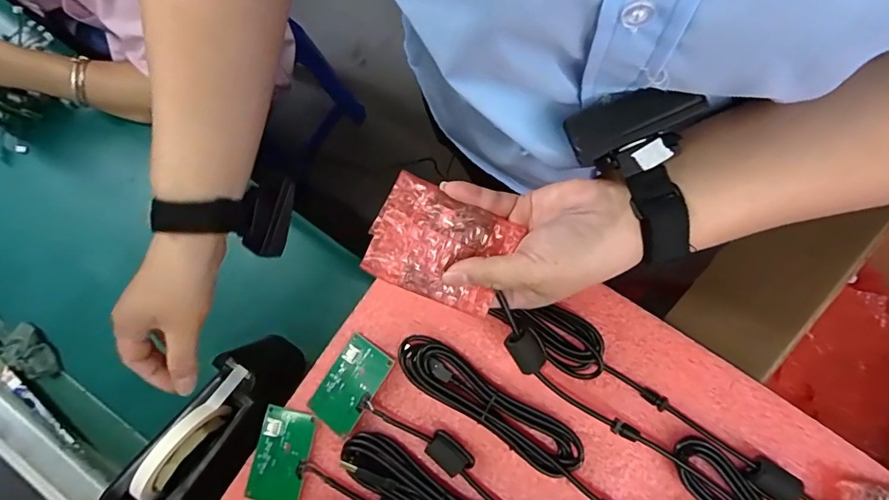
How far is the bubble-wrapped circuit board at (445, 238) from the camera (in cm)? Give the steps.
Edge pixels: (370, 234), (494, 294)
Actual span: about 9.2 cm
Apparent span = sqrt((494 - 370)^2 + (294 - 234)^2) = 138 px
Focal length: about 450 px
Depth = focal length * actual span / apparent span = 450 * 9.2 / 138 = 30.0 cm
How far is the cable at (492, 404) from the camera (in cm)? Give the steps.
Edge pixels: (401, 344), (579, 466)
Actual span: about 16.4 cm
Apparent span = sqrt((579 - 401)^2 + (466 - 344)^2) = 216 px
Depth = focal length * actual span / apparent span = 450 * 16.4 / 216 = 34.2 cm
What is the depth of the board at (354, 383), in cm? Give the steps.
Edge pixels: (377, 346), (325, 423)
Actual span: about 7.4 cm
Apparent span = sqrt((377 - 325)^2 + (423 - 346)^2) = 93 px
Depth = focal length * actual span / apparent span = 450 * 7.4 / 93 = 35.8 cm
